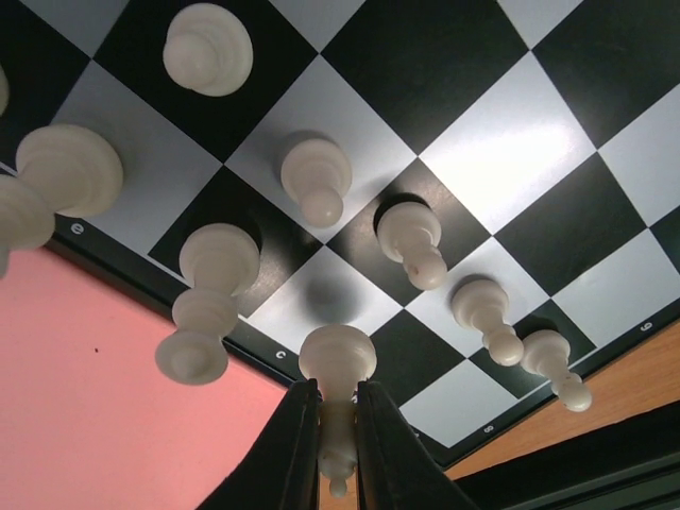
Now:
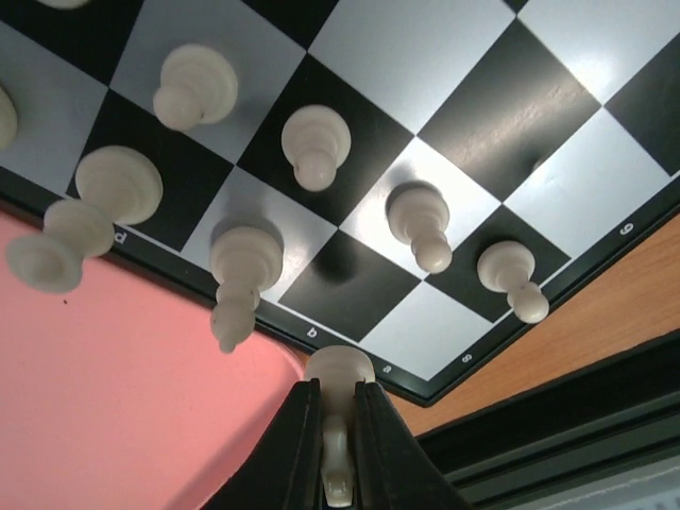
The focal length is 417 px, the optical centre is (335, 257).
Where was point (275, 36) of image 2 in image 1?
[392, 141]
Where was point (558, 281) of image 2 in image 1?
[581, 366]
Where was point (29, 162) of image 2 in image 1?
[120, 222]
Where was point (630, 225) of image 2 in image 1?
[649, 324]
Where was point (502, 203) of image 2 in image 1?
[550, 298]
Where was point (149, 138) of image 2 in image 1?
[248, 213]
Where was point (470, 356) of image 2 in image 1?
[491, 427]
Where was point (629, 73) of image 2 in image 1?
[672, 205]
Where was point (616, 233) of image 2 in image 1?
[637, 329]
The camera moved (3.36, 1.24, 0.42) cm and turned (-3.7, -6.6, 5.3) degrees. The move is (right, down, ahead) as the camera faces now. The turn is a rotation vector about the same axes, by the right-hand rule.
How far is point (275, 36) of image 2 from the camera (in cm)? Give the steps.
Same point in image 1: (392, 141)
Lens distortion: small
Without the rotation = (392, 141) rotated by (3.7, 6.6, -5.3) degrees = (431, 101)
Shift in x = 431 - 275 = 156 px
Pixels from centre = 431 - 335 = 96 px
Depth = (focal length · move right - pixels from centre · move ahead) / shift = (417 · 3.36 - 96 · 0.42) / 156 = (1401.12 - 40.32) / 156 = 1360.8 / 156 = 8.7 cm
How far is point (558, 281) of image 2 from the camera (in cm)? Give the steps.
Same point in image 1: (581, 366)
Lens distortion: small
Without the rotation = (581, 366) rotated by (3.7, 6.6, -5.3) degrees = (655, 318)
Shift in x = 655 - 558 = 97 px
Pixels from centre = 655 - 335 = 320 px
Depth = (focal length · move right - pixels from centre · move ahead) / shift = (417 · 3.36 - 320 · 0.42) / 97 = (1401.12 - 134.4) / 97 = 1266.72 / 97 = 13.1 cm
